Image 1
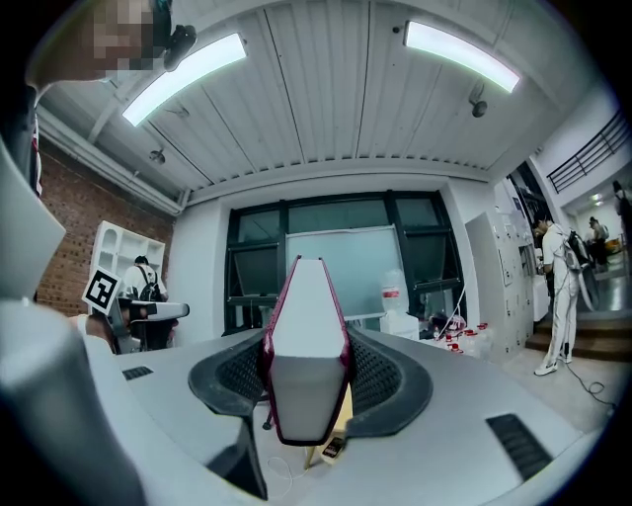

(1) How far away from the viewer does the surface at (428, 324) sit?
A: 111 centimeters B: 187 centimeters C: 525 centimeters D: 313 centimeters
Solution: B
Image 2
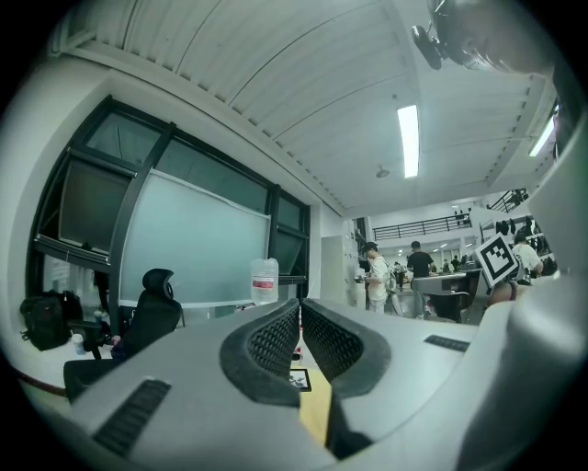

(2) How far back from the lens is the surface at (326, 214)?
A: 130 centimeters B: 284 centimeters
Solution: B
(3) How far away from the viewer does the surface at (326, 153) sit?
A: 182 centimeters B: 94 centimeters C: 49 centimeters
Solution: A
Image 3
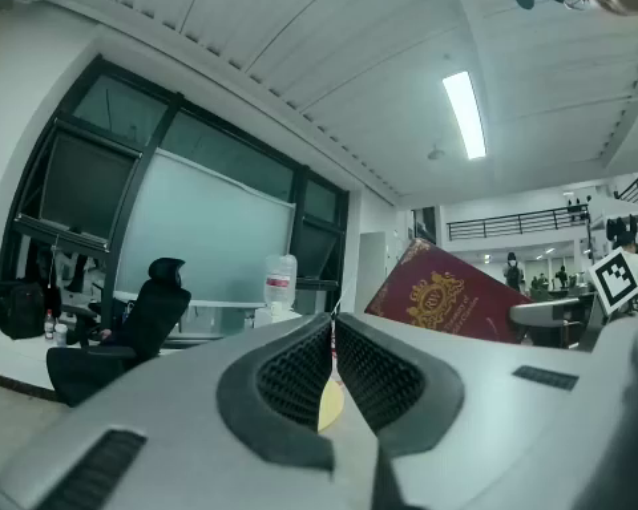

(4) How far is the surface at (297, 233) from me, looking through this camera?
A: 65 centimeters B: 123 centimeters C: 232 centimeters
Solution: C
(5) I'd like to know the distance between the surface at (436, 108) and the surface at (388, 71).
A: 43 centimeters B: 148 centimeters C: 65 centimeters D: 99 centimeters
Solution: C
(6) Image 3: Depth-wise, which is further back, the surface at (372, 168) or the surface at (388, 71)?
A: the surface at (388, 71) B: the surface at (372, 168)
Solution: B
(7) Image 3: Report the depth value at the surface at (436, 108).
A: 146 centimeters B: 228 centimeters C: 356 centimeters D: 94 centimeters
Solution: A
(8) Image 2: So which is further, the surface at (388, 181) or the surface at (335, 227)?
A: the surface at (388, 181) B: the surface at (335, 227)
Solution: B
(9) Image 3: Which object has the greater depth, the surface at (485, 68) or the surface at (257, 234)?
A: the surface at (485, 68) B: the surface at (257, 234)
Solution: B
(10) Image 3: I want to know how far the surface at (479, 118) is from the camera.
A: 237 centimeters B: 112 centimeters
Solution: B
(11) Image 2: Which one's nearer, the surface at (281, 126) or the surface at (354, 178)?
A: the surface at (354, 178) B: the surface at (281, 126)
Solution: B
